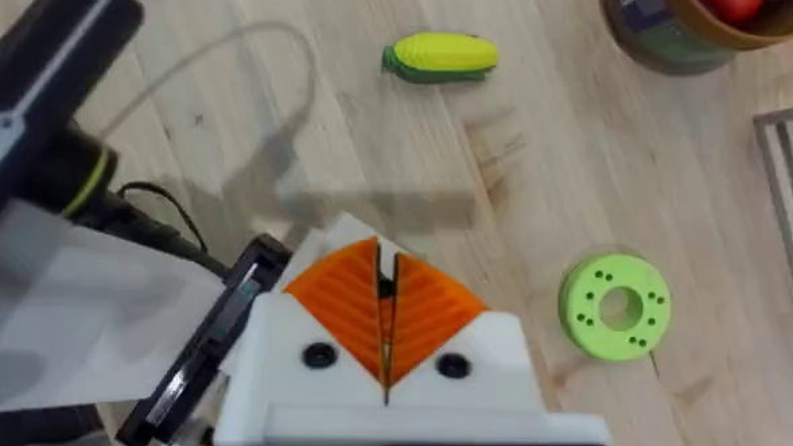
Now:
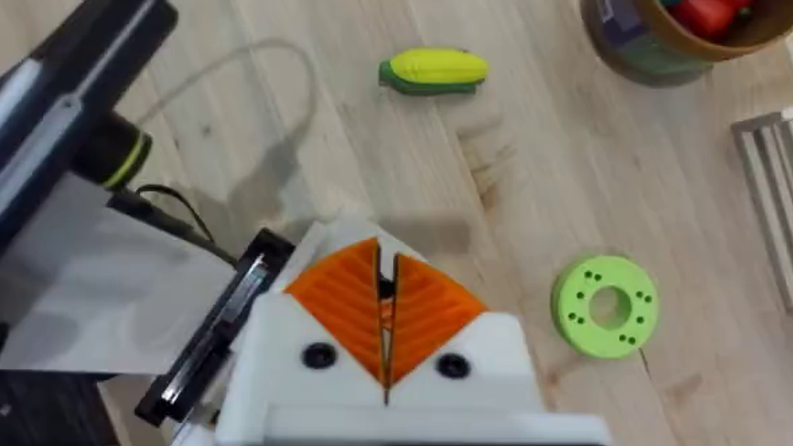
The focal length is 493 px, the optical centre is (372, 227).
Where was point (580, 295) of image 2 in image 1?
[590, 296]
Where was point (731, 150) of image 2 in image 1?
[753, 144]
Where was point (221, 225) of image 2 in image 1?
[214, 220]
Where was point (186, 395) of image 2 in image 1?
[172, 417]
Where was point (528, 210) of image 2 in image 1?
[537, 206]
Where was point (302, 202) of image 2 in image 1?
[299, 195]
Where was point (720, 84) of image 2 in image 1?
[744, 74]
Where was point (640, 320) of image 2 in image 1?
[651, 321]
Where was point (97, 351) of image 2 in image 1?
[66, 382]
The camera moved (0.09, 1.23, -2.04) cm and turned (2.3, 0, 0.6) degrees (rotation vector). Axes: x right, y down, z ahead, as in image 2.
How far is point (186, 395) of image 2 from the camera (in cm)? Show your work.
Same point in image 1: (172, 417)
Lens distortion: small
Corrected for the turn = (172, 417) rotated by (-2.3, 0, -0.6) degrees = (171, 442)
Shift in y = 442 - 395 = 47 px
Pixels from centre = 442 - 227 = 215 px
Depth = (focal length * move down - pixels from centre * move ahead) / shift = (493 * 1.23 - 215 * (-2.04)) / 47 = (606.39 - (-438.6)) / 47 = 1044.99 / 47 = 22.2 cm
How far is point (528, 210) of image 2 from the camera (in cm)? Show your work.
Same point in image 1: (537, 206)
Lens distortion: small
Corrected for the turn = (537, 206) rotated by (-2.3, 0, -0.6) degrees = (537, 224)
Shift in y = 224 - 210 = 14 px
Pixels from centre = 224 - 227 = -3 px
Depth = (focal length * move down - pixels from centre * move ahead) / shift = (493 * 1.23 - (-3) * (-2.04)) / 14 = (606.39 - 6.12) / 14 = 600.27 / 14 = 42.9 cm
